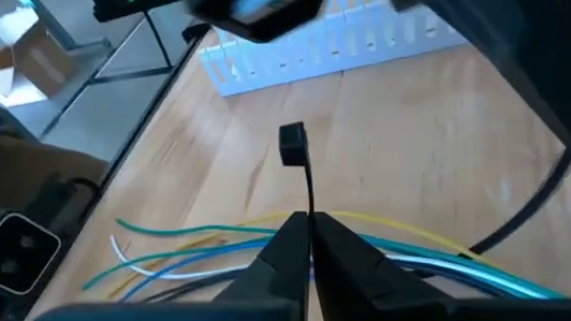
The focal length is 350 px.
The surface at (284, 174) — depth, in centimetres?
approximately 23.3 centimetres
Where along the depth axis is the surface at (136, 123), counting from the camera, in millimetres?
approximately 333 millimetres
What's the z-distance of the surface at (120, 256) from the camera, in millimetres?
approximately 231 millimetres
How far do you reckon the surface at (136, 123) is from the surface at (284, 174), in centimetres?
approximately 18.1 centimetres
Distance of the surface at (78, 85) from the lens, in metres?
approximately 2.154 metres
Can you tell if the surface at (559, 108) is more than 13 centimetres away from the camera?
no
